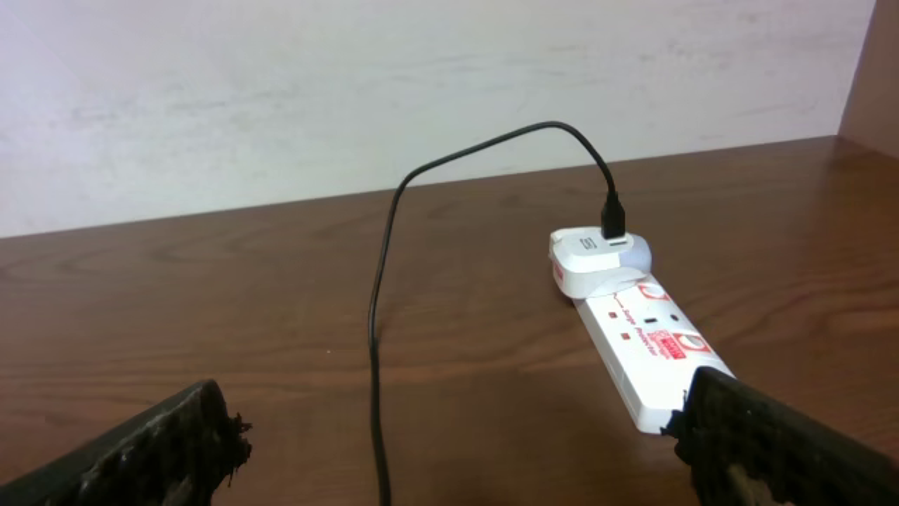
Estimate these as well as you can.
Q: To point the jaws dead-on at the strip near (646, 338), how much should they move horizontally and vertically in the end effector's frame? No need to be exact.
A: Right by 135 millimeters, down by 110 millimeters.
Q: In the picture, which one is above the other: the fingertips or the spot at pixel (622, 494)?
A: The fingertips.
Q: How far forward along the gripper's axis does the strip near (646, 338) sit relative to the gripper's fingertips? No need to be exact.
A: 184 millimeters.
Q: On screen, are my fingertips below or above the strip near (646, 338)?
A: Below.
